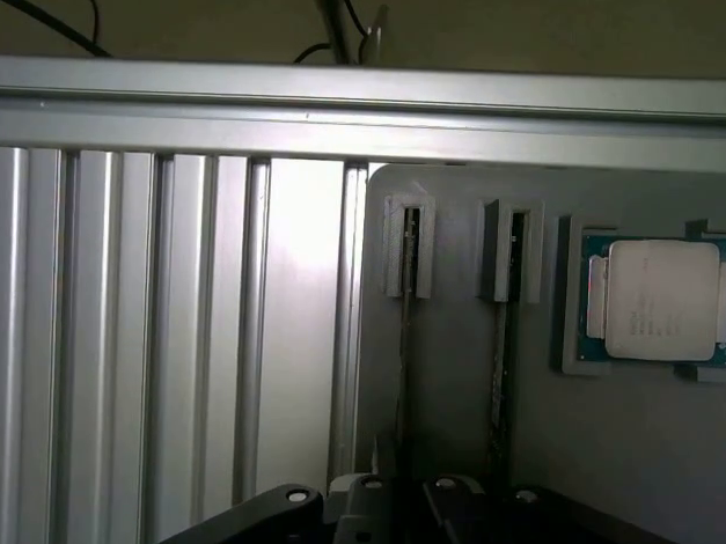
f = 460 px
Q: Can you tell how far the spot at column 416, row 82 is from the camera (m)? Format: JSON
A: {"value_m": 0.180}
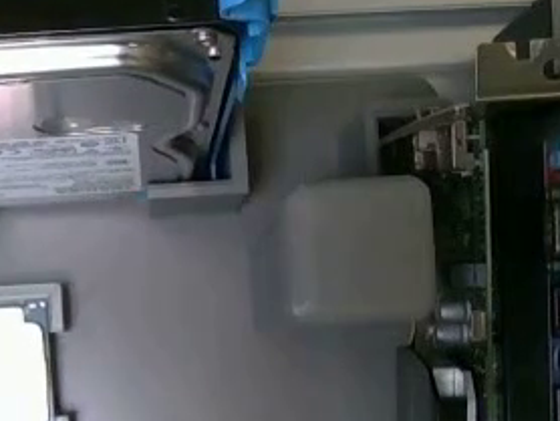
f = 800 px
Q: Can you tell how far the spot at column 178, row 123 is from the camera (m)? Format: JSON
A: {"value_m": 0.194}
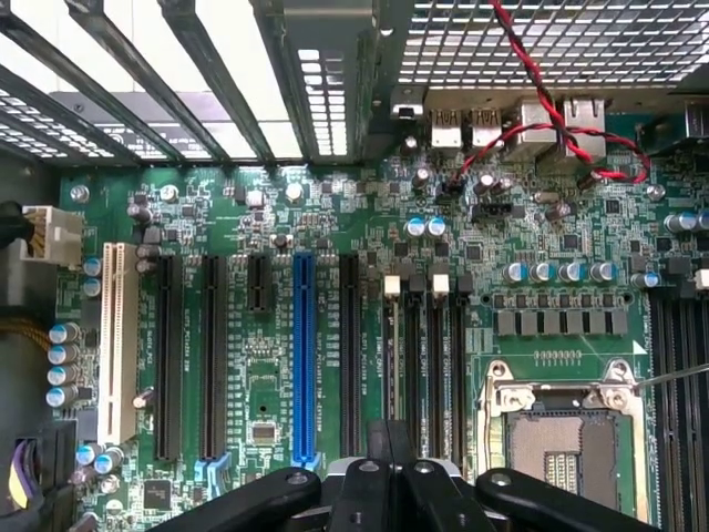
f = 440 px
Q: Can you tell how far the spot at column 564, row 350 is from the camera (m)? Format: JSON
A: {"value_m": 0.200}
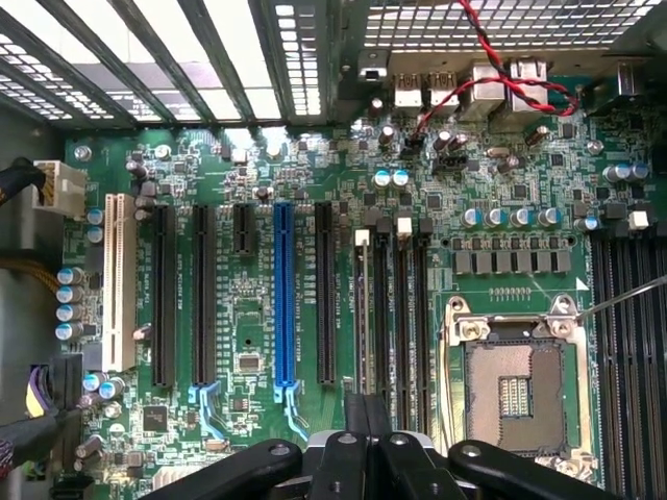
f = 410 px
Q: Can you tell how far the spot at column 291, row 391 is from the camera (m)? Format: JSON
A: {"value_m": 0.193}
